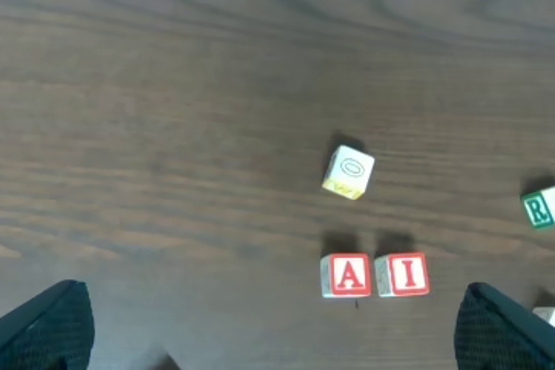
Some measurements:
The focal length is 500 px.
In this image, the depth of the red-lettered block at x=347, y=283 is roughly 36.3 centimeters.
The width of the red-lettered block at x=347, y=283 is 3.5 centimeters.
